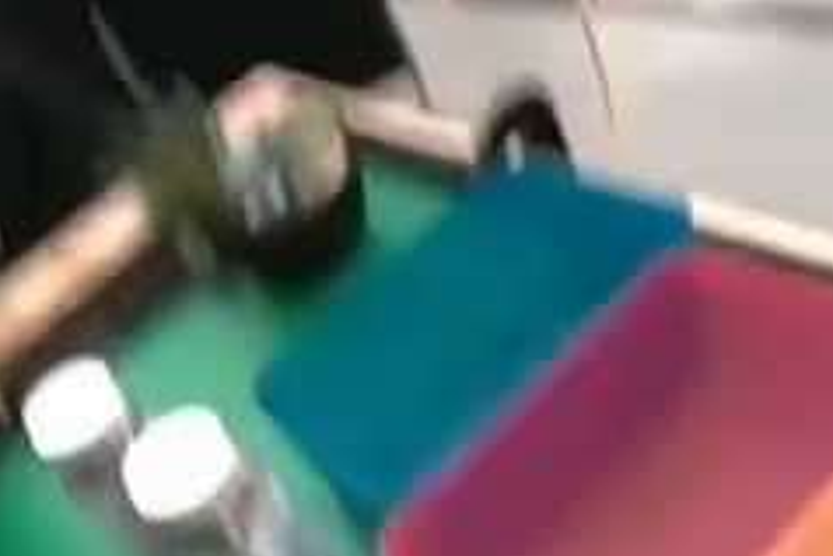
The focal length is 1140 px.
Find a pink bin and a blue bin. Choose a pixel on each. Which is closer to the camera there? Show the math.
Pink bin: at (645, 466), depth ≈ 48.7 cm
Blue bin: at (425, 344), depth ≈ 56.7 cm
Depths: 48.7 < 56.7
Answer: pink bin
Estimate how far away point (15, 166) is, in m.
1.220
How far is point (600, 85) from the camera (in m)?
2.379
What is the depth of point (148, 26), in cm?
215.0
